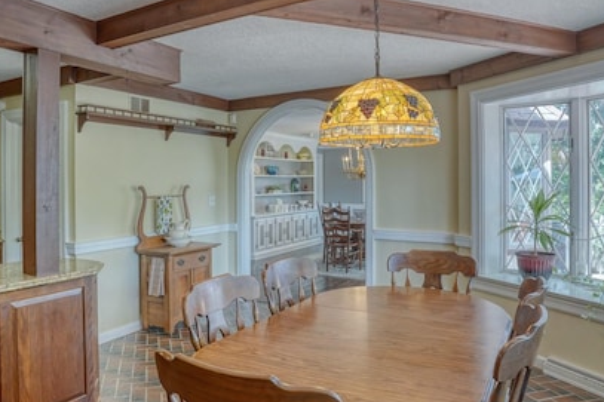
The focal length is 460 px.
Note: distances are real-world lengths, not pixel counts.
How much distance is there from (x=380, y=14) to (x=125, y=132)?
2687mm

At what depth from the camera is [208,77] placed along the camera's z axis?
167 inches

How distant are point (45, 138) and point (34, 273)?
0.76m

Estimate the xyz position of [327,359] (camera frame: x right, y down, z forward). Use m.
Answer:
(0.09, 0.59, 1.74)

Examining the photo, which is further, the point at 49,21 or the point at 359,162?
the point at 359,162

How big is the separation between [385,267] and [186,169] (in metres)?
2.34

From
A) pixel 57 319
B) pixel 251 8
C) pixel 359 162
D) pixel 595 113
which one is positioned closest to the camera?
pixel 251 8

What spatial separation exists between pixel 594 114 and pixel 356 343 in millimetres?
2806

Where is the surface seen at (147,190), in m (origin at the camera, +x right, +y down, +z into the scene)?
(-1.53, -0.11, 4.41)

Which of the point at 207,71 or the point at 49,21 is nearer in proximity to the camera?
the point at 49,21

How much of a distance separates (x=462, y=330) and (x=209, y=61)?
272 cm

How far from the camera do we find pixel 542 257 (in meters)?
3.53

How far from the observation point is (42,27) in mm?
2364

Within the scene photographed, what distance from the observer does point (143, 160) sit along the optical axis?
436 centimetres

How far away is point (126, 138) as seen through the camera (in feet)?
13.6

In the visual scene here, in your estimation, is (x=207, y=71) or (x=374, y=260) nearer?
(x=207, y=71)

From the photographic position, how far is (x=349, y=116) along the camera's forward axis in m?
2.08

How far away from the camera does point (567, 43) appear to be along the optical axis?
318cm

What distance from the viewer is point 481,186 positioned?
13.1 ft

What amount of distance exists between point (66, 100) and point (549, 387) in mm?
4253

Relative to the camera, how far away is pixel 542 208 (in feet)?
11.7

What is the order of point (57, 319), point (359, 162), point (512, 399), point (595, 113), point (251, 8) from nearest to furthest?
point (512, 399), point (251, 8), point (57, 319), point (595, 113), point (359, 162)

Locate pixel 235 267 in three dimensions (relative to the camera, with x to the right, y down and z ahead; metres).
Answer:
(-0.82, 0.81, 5.53)
